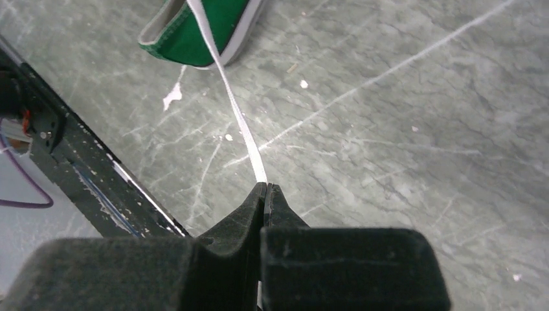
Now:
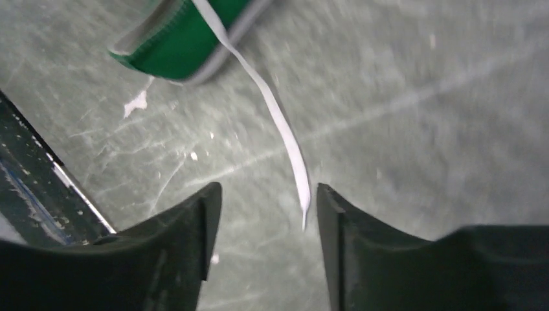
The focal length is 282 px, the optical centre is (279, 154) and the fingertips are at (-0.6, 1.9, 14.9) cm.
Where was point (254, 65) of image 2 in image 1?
[274, 39]
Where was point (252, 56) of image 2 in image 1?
[270, 31]
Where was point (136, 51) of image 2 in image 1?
[161, 39]
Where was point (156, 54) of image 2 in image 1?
[179, 40]
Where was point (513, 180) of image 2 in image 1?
out of view
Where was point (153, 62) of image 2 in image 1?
[178, 49]
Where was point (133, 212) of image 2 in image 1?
[182, 197]
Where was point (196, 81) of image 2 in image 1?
[221, 64]
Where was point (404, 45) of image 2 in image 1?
out of view
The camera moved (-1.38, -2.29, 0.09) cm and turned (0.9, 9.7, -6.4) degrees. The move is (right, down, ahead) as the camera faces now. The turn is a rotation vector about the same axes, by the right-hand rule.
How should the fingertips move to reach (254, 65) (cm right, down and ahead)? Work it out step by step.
Same point in image 1: (274, 39)
Lens distortion: small
Without the rotation = (274, 39) rotated by (-0.9, -9.7, 6.4) degrees = (239, 40)
Disparity in y = 40 - 65 = -25 px
Pixels from centre = 40 - 154 = -114 px
Depth = (focal length * move down - pixels from centre * move ahead) / disparity = (282 * (-2.29) - (-114) * 0.09) / (-25) = (-645.78 - (-10.26)) / (-25) = -635.52 / (-25) = 25.4 cm
Right of the camera = (x - centre x) * depth / focal length = (254 - 279) * 25.4 / 282 = -2.3 cm
Down from the camera = (y - centre y) * depth / focal length = (65 - 154) * 25.4 / 282 = -8.0 cm
From the fingertips = (right, down, depth) - fingertips = (-2.3, -8.0, 25.4) - (-0.6, 1.9, 14.9) = (-1.7, -9.9, 10.5) cm
Would the fingertips close on that exact spot? no
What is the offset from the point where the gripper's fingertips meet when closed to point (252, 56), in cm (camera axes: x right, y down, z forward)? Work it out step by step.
Same point in image 1: (270, 31)
Lens distortion: small
Without the rotation = (270, 31) rotated by (-0.9, -9.7, 6.4) degrees = (236, 31)
Disparity in y = 31 - 56 = -25 px
Pixels from centre = 31 - 154 = -123 px
Depth = (focal length * move down - pixels from centre * move ahead) / disparity = (282 * (-2.29) - (-123) * 0.09) / (-25) = (-645.78 - (-11.07)) / (-25) = -634.71 / (-25) = 25.4 cm
Right of the camera = (x - centre x) * depth / focal length = (252 - 279) * 25.4 / 282 = -2.4 cm
Down from the camera = (y - centre y) * depth / focal length = (56 - 154) * 25.4 / 282 = -8.8 cm
From the fingertips = (right, down, depth) - fingertips = (-2.4, -8.8, 25.4) - (-0.6, 1.9, 14.9) = (-1.8, -10.7, 10.5) cm
Would the fingertips close on that exact spot? no
